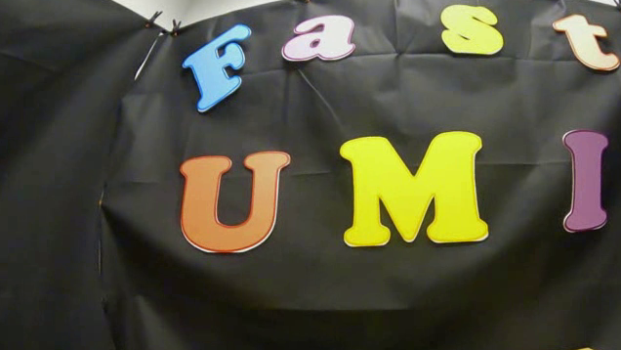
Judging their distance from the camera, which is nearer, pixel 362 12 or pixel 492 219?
pixel 492 219

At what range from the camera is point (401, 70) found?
0.757m

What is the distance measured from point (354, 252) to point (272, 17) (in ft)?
2.956

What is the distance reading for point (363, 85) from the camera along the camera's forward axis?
76.4cm

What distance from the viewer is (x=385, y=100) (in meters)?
0.742

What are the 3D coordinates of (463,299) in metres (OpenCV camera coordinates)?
(0.331, 0.304, 0.572)

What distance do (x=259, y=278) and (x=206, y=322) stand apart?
0.707 ft

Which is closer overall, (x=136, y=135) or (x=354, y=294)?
(x=354, y=294)

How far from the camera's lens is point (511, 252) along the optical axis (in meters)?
0.568

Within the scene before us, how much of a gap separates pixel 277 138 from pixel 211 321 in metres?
0.553

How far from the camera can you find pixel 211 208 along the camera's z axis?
784 mm

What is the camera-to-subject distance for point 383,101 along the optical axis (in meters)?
0.742

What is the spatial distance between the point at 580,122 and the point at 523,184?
294mm

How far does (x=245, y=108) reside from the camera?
2.784ft

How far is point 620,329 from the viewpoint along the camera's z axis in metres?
0.388

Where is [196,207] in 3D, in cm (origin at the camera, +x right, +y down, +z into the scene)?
(-30.6, 8.3, 79.7)

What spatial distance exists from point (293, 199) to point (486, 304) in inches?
20.83

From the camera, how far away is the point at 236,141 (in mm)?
825

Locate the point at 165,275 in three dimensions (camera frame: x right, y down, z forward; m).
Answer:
(-0.414, 0.279, 0.760)

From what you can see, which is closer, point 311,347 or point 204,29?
point 311,347

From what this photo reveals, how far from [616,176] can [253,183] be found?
940 millimetres
